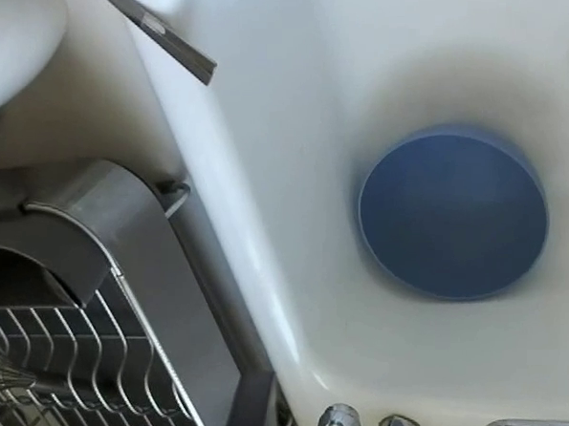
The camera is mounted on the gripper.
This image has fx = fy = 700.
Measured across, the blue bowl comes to 17 centimetres.
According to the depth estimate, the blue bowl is 67 centimetres from the camera.
